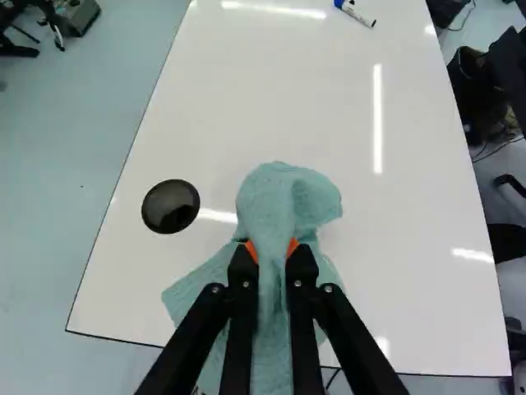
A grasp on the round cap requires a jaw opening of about 9.1 cm.
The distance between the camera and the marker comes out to 44.8 cm.
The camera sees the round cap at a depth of 30.5 cm.
